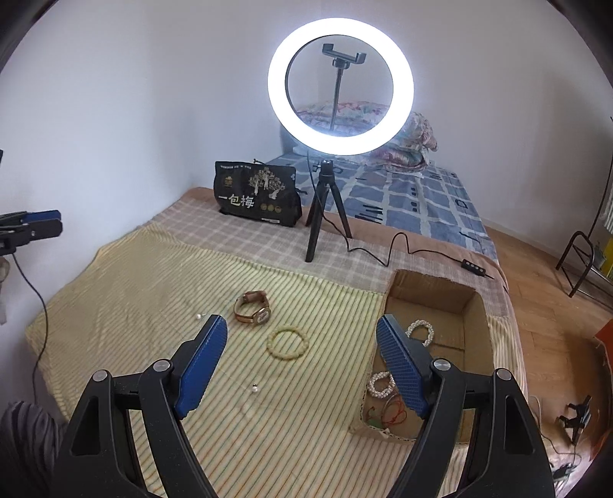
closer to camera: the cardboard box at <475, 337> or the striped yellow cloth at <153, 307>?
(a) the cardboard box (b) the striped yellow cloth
a
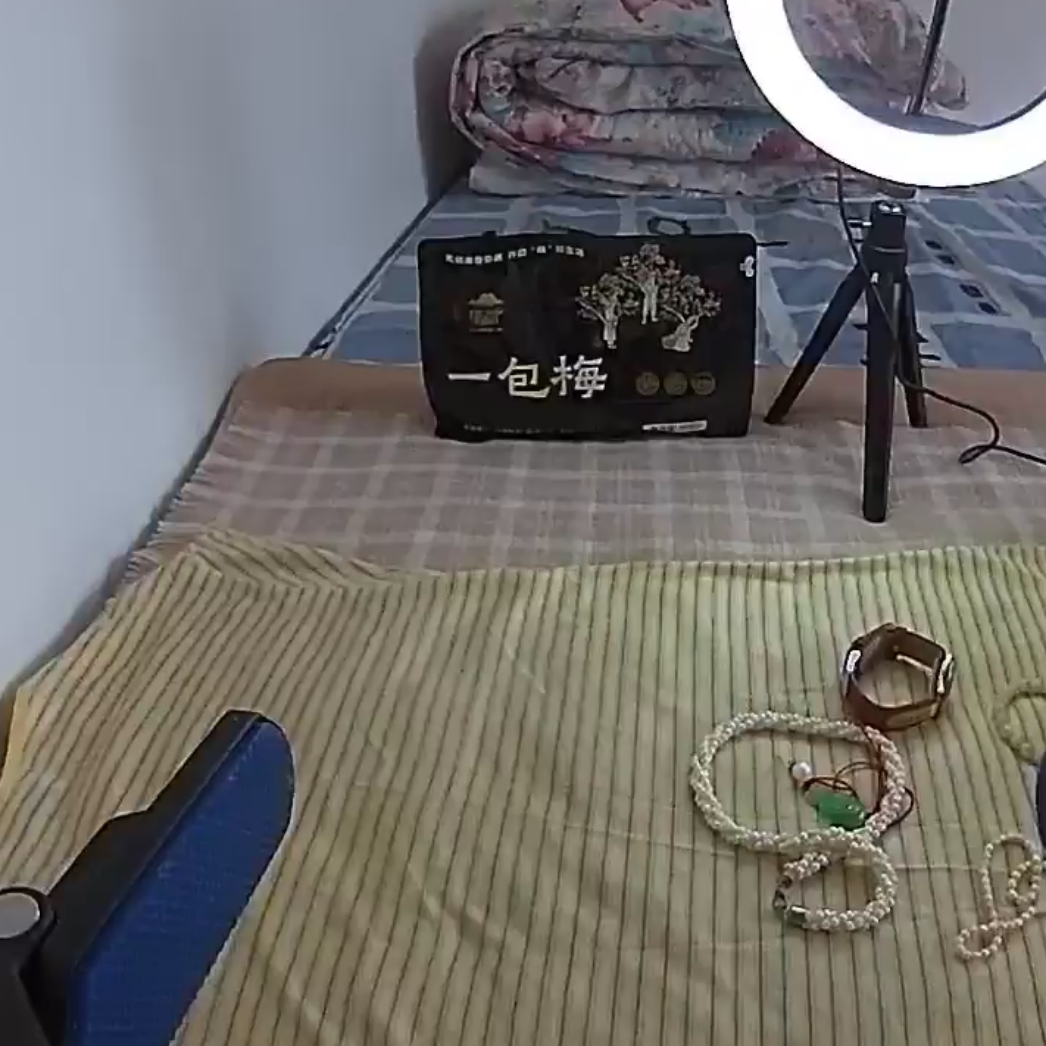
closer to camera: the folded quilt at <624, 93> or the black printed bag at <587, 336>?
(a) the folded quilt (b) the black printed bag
b
